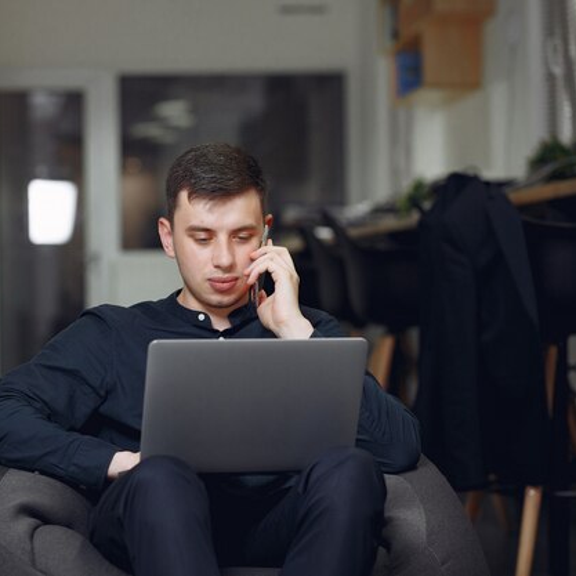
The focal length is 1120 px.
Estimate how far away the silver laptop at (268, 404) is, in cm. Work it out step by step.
Edges: (143, 404), (361, 401)
Actual size ≈ 31.8 cm
Size in the image = √((361 - 143)² + (404 - 401)²) = 218 px
Distance from the camera = focal length · actual size / size in the image = 1120 · 31.8 / 218 = 163.4 cm
